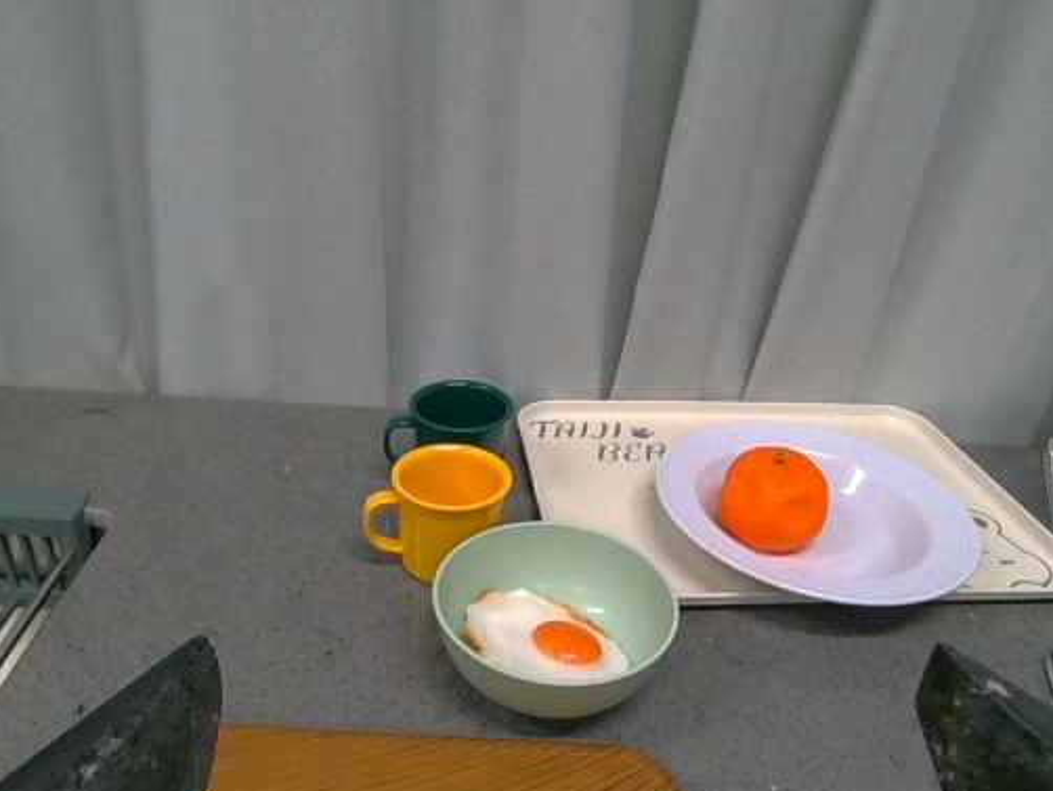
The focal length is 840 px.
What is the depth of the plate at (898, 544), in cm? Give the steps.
Physical size ~ 22.4 cm
Edge pixels: (659, 463), (975, 562)
Size in the image = sqrt((975 - 659)**2 + (562 - 463)**2) = 331 px
Distance = focal length * physical size / size in the image = 840 * 22.4 / 331 = 56.8 cm
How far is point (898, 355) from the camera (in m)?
0.726
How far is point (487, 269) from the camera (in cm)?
68.3
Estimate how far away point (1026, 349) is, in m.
0.710
